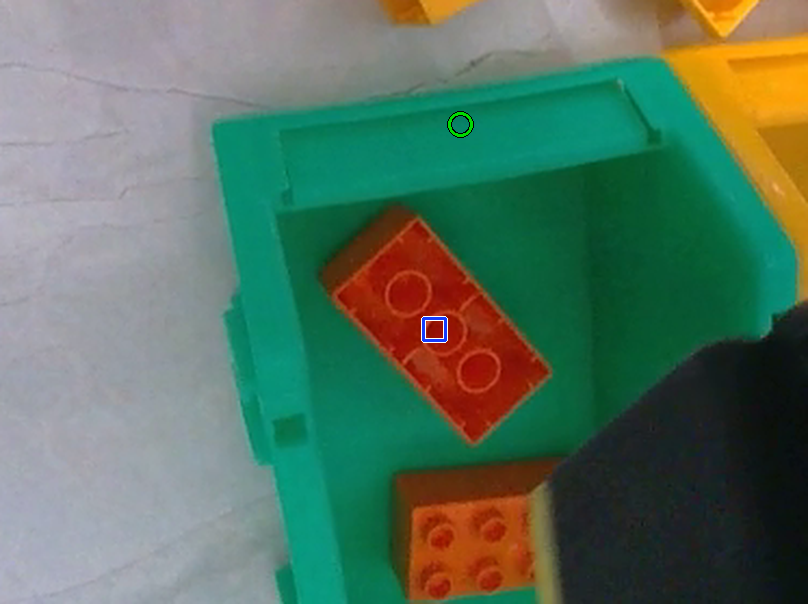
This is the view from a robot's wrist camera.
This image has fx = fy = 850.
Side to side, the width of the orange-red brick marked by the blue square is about 0.031 m.
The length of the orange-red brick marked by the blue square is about 0.067 m.
